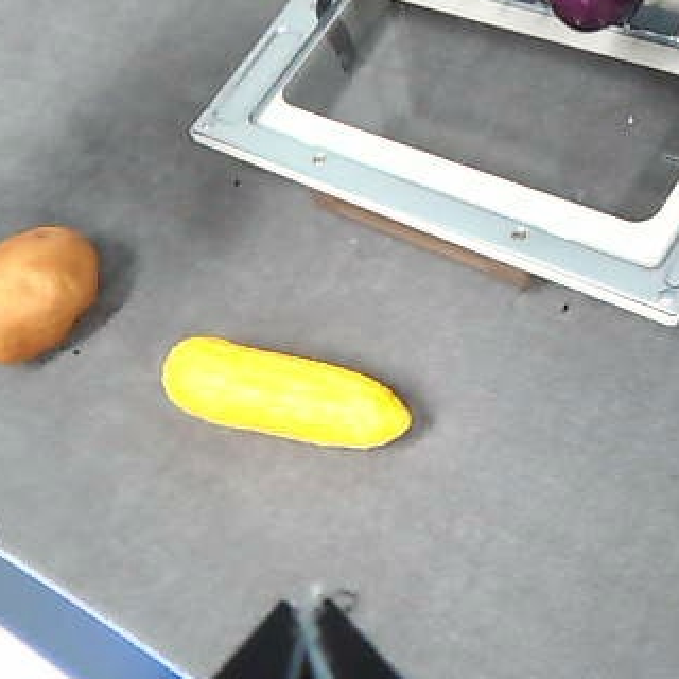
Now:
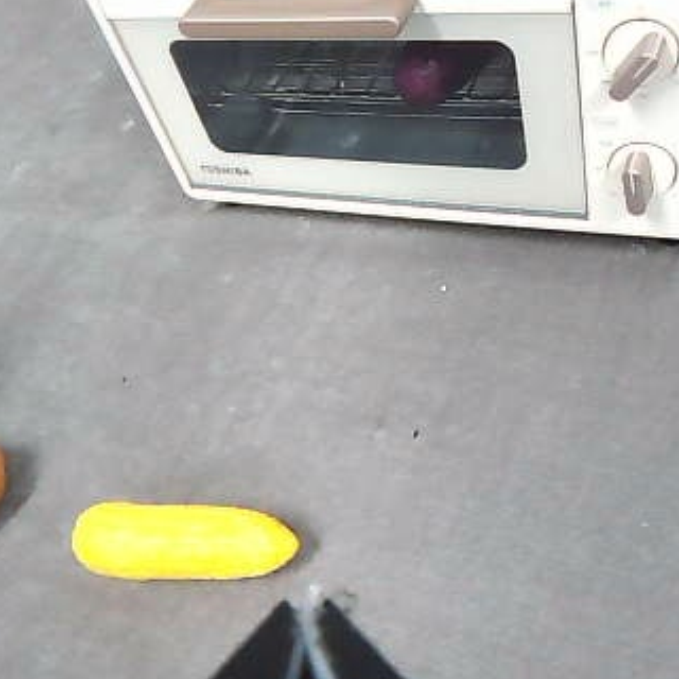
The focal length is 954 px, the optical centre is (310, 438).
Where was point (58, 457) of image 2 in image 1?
[156, 265]
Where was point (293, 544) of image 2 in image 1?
[404, 420]
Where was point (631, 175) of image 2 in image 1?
out of view
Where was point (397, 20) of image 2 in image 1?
out of view
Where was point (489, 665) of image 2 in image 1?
[603, 596]
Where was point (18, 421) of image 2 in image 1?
[116, 213]
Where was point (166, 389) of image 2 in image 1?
[283, 203]
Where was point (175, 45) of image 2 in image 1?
out of view
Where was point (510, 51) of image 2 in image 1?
out of view
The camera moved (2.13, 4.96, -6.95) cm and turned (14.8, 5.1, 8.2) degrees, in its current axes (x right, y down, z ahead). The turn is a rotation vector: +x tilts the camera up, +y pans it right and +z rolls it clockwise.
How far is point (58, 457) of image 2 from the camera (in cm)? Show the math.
Same point in image 1: (156, 265)
Lens distortion: small
Corrected for the turn = (156, 265) rotated by (-14.8, -5.1, -8.2) degrees = (63, 542)
Shift in y = 542 − 457 = 85 px
Pixels from centre = 542 − 438 = 104 px
Depth = (focal length × move down − pixels from centre × move ahead) / shift = (954 × 4.96 − 104 × (-6.95)) / 85 = (4731.84 − (-722.8)) / 85 = 5454.64 / 85 = 64.2 cm
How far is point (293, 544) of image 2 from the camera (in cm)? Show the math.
Same point in image 1: (404, 420)
Lens distortion: small
Corrected for the turn = (404, 420) rotated by (-14.8, -5.1, -8.2) degrees = (334, 662)
Shift in y = 662 − 544 = 118 px
Pixels from centre = 662 − 438 = 224 px
Depth = (focal length × move down − pixels from centre × move ahead) / shift = (954 × 4.96 − 224 × (-6.95)) / 118 = (4731.84 − (-1556.8)) / 118 = 6288.64 / 118 = 53.3 cm
